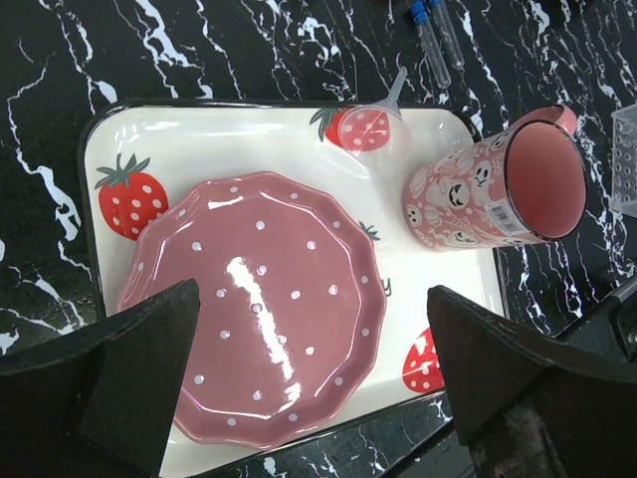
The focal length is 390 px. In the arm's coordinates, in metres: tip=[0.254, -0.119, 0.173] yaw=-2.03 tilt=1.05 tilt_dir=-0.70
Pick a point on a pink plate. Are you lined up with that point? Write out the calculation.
Pink plate: pixel (282, 264)
Spot straight below the gripper: (238, 294)
Gap right in the image ≈ 0.033 m
Gap up in the image ≈ 0.024 m
Image right, in the arm's axes = (cos(yaw), sin(yaw)) = (cos(-2.03), sin(-2.03)) = (-0.443, -0.896)
Image up, in the arm's axes = (-sin(yaw), cos(yaw)) = (0.896, -0.443)
Move = gap right * image right + gap up * image up = 0.033 * (-0.443, -0.896) + 0.024 * (0.896, -0.443) = (0.007, -0.040) m
Target = tip + move = (0.254, -0.119) + (0.007, -0.040) = (0.261, -0.159) m
Length of the move = sqrt(0.007^2 + (-0.040)^2) = 0.041 m
Lined up (within 0.02 m)? 0.041 >= 0.02, so no
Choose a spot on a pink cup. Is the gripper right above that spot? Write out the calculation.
Pink cup: pixel (508, 199)
Spot straight below the gripper: (238, 294)
Gap right in the image ≈ 0.153 m
Gap up in the image ≈ 0.063 m
Image right, in the arm's axes = (cos(yaw), sin(yaw)) = (cos(-2.03), sin(-2.03)) = (-0.443, -0.896)
Image up, in the arm's axes = (-sin(yaw), cos(yaw)) = (0.896, -0.443)
Move = gap right * image right + gap up * image up = 0.153 * (-0.443, -0.896) + 0.063 * (0.896, -0.443) = (-0.011, -0.165) m
Target = tip + move = (0.254, -0.119) + (-0.011, -0.165) = (0.243, -0.284) m
Length of the move = sqrt((-0.011)^2 + (-0.165)^2) = 0.165 m
Lined up (within 0.02 m)? 0.165 >= 0.02, so no
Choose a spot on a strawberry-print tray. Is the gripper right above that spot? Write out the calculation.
Strawberry-print tray: pixel (146, 151)
Spot straight below the gripper: (238, 294)
Gap right in the image ≈ -0.070 m
Gap up in the image ≈ 0.100 m
Image right, in the arm's axes = (cos(yaw), sin(yaw)) = (cos(-2.03), sin(-2.03)) = (-0.443, -0.896)
Image up, in the arm's axes = (-sin(yaw), cos(yaw)) = (0.896, -0.443)
Move = gap right * image right + gap up * image up = -0.070 * (-0.443, -0.896) + 0.100 * (0.896, -0.443) = (0.121, 0.018) m
Target = tip + move = (0.254, -0.119) + (0.121, 0.018) = (0.375, -0.101) m
Length of the move = sqrt(0.121^2 + 0.018^2) = 0.122 m
Lined up (within 0.02 m)? 0.122 >= 0.02, so no
